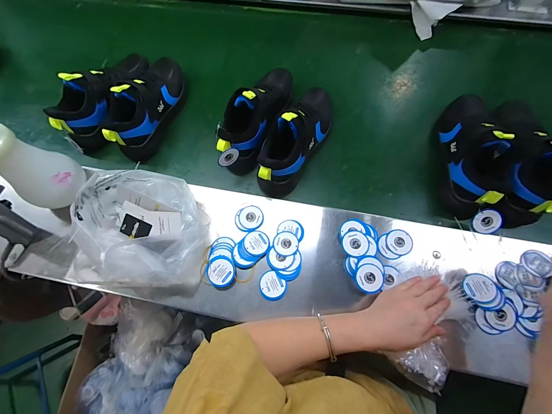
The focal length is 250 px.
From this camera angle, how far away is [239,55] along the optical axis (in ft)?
2.21

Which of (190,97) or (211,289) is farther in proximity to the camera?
(190,97)

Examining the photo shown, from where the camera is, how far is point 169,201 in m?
0.45

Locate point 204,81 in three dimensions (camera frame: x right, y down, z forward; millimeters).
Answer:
(-185, -324, 655)

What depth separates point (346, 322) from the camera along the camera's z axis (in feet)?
1.18

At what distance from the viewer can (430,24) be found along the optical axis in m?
0.64

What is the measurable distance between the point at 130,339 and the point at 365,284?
683 mm

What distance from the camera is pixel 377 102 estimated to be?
59.9cm

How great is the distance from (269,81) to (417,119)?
35.4 centimetres

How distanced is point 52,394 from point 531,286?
1514mm

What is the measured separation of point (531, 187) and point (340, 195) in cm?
32.0

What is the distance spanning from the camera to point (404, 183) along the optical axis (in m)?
0.54

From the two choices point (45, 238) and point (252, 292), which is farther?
point (45, 238)

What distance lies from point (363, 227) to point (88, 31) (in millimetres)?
917

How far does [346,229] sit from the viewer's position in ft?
1.53

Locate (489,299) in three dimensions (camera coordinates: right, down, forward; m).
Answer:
(0.354, 0.152, 0.419)

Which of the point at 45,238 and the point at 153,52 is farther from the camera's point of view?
the point at 153,52

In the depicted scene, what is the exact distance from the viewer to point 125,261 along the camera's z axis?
1.350 feet

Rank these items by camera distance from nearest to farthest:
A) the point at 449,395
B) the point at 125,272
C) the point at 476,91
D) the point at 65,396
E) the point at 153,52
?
the point at 125,272, the point at 449,395, the point at 476,91, the point at 153,52, the point at 65,396

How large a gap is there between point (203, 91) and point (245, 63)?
0.447ft

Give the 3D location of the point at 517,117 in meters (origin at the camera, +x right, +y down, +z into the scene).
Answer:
(0.477, -0.176, 0.499)

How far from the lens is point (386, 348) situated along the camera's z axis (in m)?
0.35

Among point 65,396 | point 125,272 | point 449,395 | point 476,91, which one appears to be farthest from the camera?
point 65,396
